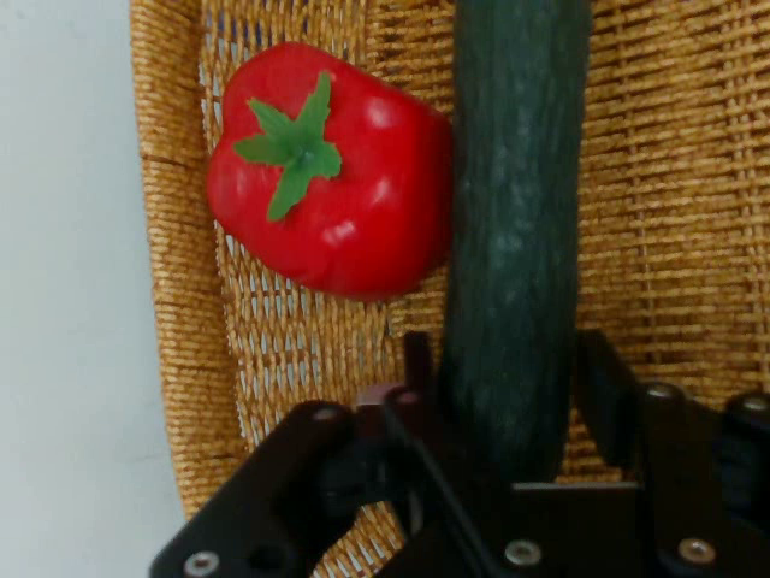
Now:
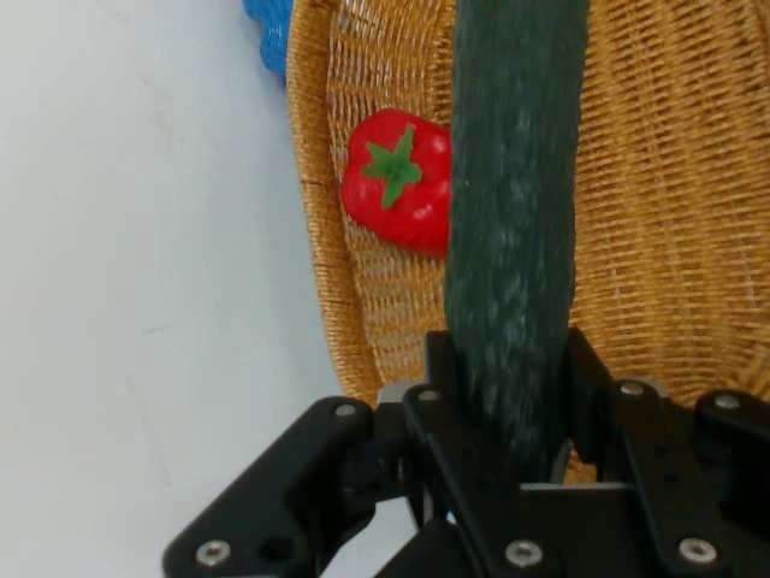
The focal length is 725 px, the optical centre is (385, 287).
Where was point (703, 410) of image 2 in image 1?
on the gripper
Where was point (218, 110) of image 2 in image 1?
[67, 36]
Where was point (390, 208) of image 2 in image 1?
[282, 221]
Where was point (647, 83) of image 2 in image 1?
[748, 36]
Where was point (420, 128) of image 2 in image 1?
[344, 81]
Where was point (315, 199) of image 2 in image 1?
[165, 188]
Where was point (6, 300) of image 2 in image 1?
out of view
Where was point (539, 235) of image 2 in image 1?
moved
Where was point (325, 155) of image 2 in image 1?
[189, 115]
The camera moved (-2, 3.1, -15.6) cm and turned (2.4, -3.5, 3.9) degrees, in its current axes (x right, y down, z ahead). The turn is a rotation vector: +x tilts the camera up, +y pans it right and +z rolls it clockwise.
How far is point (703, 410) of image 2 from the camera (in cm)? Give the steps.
Same point in image 1: it moves with the camera, so can't triangulate
Estimated depth ≈ 14.5 cm
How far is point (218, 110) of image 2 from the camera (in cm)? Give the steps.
Same point in image 1: (67, 36)
Lens distortion: small
With the camera's turn undone = (67, 36) rotated by (-2.4, 3.5, -3.9) degrees = (108, 95)
Disparity in x = 108 − 218 = -110 px
Pixels from centre = 108 − 385 = -277 px
Depth = (focal length × move right − pixels from centre × move ahead) ÷ disparity = (725 × (-2) − (-277) × (-15.6)) ÷ (-110) = (-1450 − 4321.2) ÷ (-110) = -5771.2 ÷ (-110) = 52.5 cm
